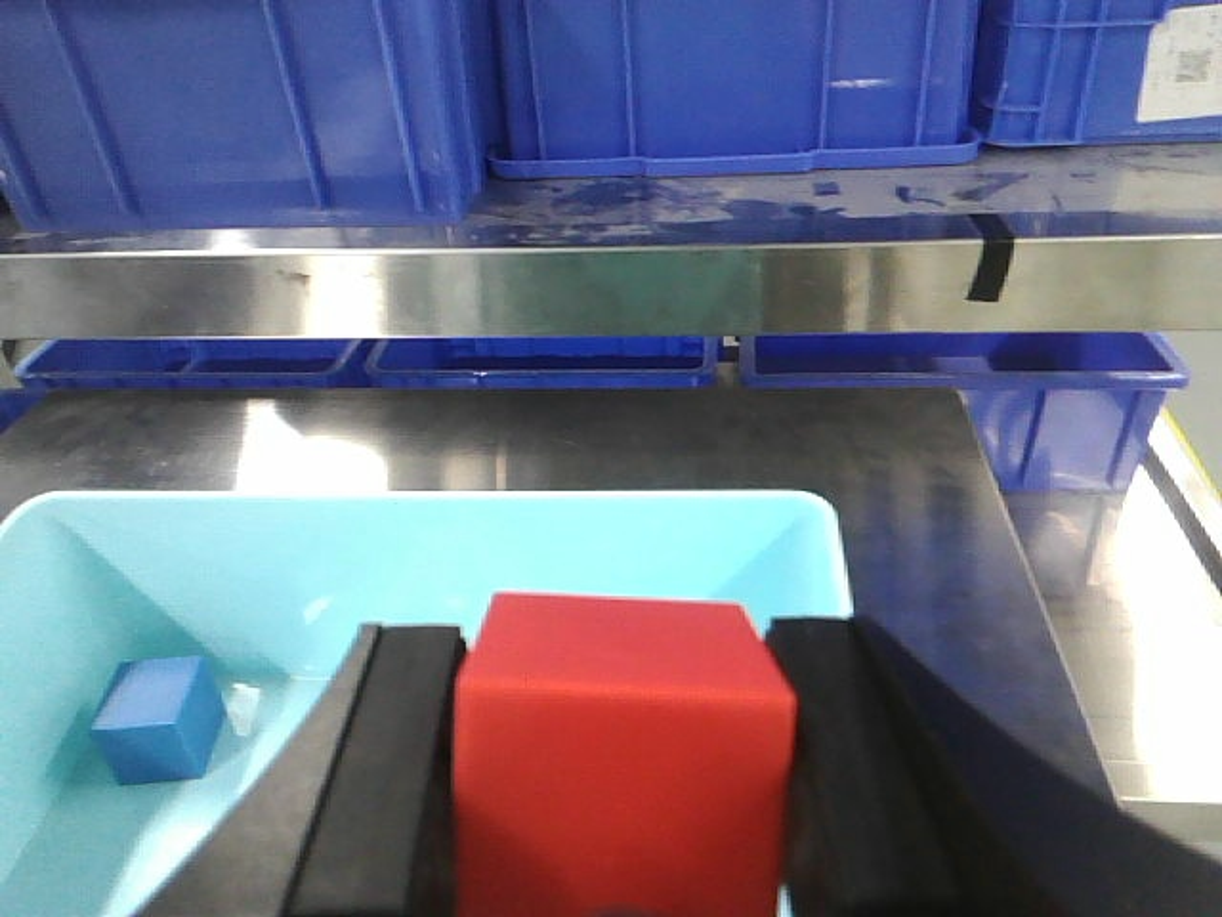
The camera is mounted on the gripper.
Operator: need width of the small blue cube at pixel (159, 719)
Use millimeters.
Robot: 52
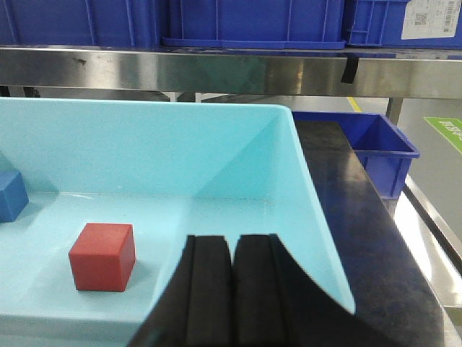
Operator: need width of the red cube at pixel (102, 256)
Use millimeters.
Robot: 50
